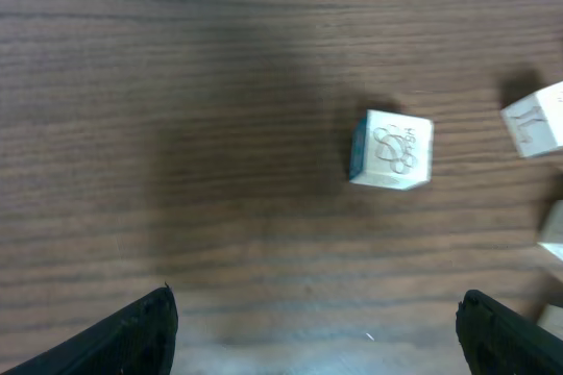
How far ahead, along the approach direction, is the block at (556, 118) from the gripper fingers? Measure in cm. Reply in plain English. Depth-wise, along the approach, the block at (556, 118) lies in front of the fingers by 9.8cm.
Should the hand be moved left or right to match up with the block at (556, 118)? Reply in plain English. To line up with the block at (556, 118), the gripper must shift right.
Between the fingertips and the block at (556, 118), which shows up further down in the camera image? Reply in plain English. The fingertips are further down in the camera image.
